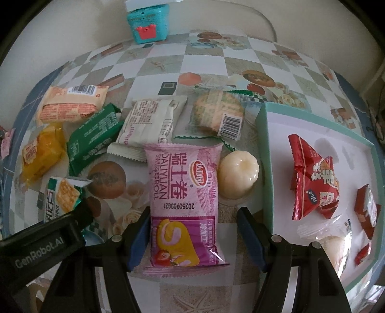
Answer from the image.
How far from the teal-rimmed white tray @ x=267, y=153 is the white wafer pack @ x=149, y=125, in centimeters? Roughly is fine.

~11 cm

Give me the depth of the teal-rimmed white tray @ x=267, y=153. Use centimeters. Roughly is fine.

~11 cm

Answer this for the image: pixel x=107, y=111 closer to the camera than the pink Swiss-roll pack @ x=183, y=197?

No

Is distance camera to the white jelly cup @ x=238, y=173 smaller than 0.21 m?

Yes

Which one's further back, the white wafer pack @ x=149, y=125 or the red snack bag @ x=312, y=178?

The white wafer pack

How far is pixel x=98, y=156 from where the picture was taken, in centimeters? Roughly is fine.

~14 cm

